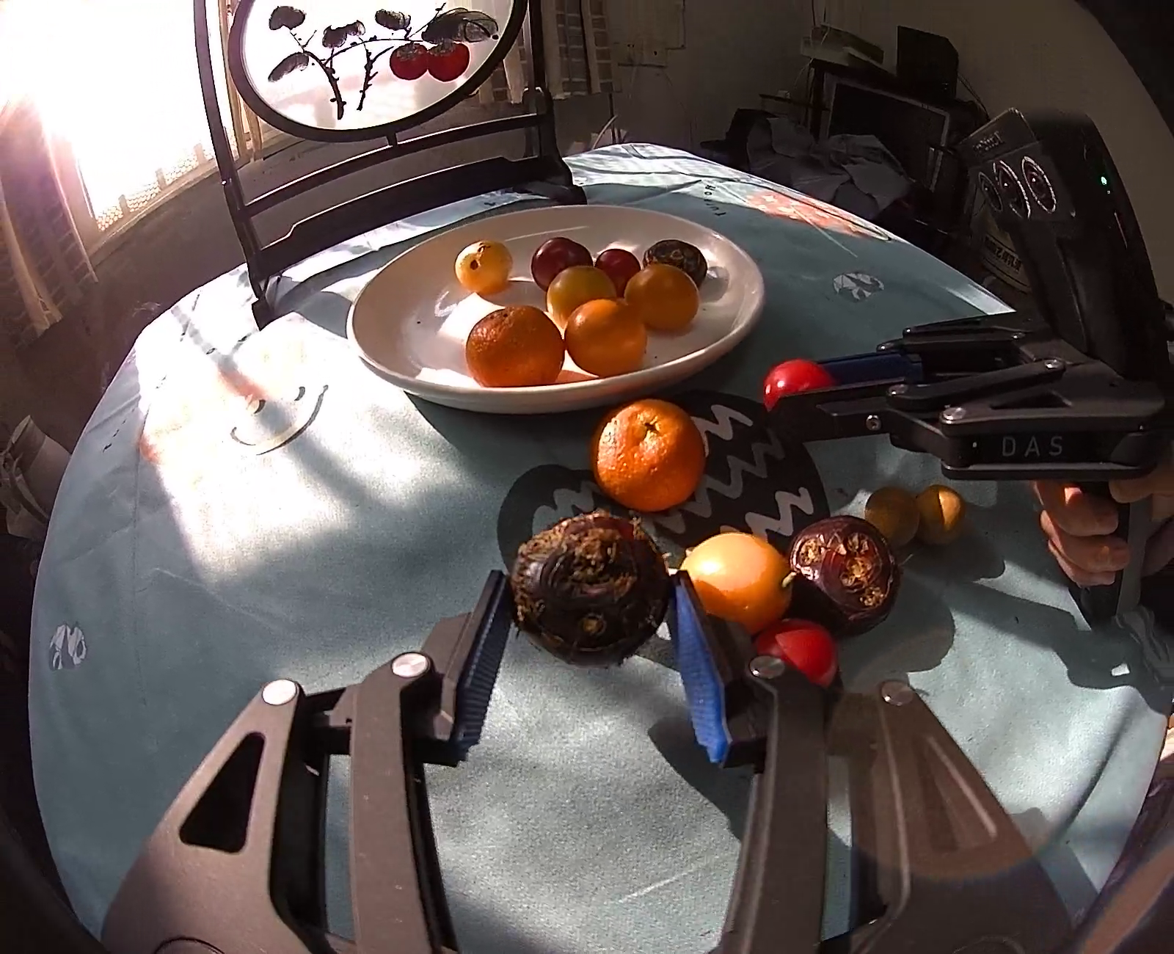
| width (the dark brown fruit seen at [588, 581]) | 4.0 cm |
| the mandarin seen at [646, 448] grip opening | 4.3 cm |
| the white plate seen at [409, 323]–the mandarin seen at [646, 448] distance | 19.6 cm |
